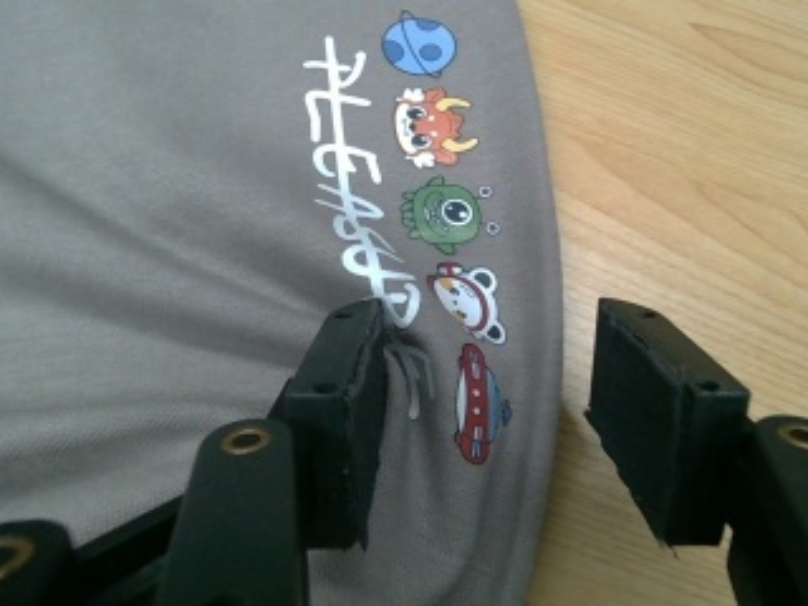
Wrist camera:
depth at the grey cloth (inches)	4
